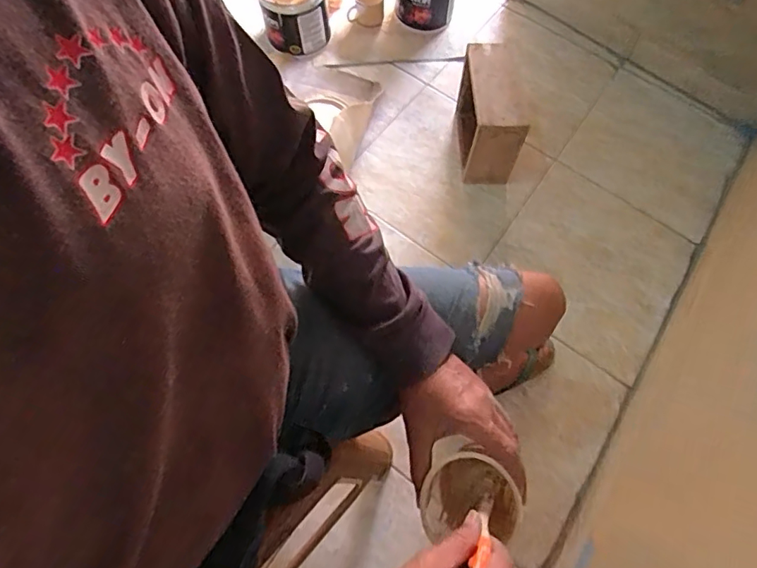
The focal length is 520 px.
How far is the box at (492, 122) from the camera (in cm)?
119.6
